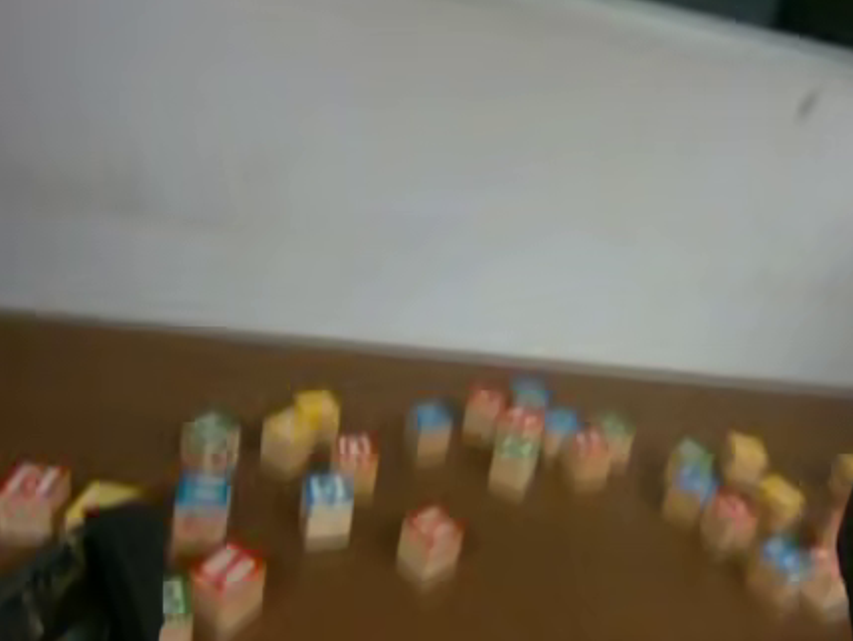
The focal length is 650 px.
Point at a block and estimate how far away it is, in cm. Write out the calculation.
Pixel: (227, 578)
Edge pixels: (207, 559), (251, 618)
Apparent size = sqrt((251 - 207)^2 + (618 - 559)^2) = 74 px
Real size ≈ 4.5 cm
Distance = focal length * real size / apparent size = 650 * 4.5 / 74 = 39.5 cm
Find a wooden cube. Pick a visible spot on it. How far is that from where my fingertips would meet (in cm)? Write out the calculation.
Where the fingertips would meet: pixel (475, 532), depth ≈ 9.5 cm
Wooden cube: pixel (205, 490), depth ≈ 41.6 cm
Ahead = object depth - fingertip depth = 41.6 - 9.5 = 32.1 cm
Right of the fingertips ≈ -17.8 cm
Down from the fingertips ≈ 8.7 cm
Straight-line distance = sqrt(ahead^2 + right^2 + down^2) = sqrt(32.1^2 + (-17.8)^2 + 8.7^2) = 37.7 cm
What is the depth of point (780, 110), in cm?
66.7
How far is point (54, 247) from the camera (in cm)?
59.4
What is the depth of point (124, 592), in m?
0.083
